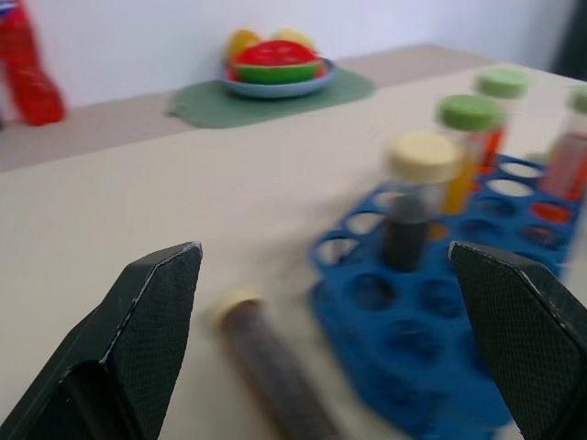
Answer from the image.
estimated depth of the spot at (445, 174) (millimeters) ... 168
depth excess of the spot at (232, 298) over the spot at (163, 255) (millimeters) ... 135
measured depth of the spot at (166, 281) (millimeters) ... 78
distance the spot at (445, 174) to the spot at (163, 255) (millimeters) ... 135
